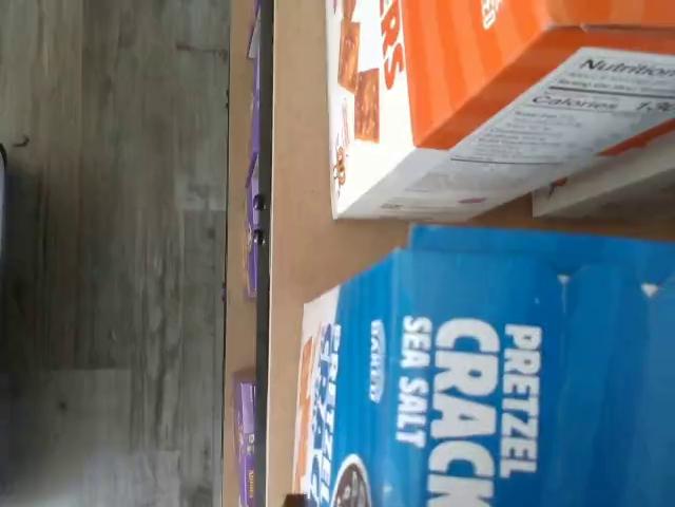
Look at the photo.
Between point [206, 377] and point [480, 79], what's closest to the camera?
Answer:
point [480, 79]
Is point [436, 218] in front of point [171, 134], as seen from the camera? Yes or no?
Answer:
yes
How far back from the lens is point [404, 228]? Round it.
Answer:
34 cm
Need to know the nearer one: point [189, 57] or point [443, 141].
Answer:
point [443, 141]
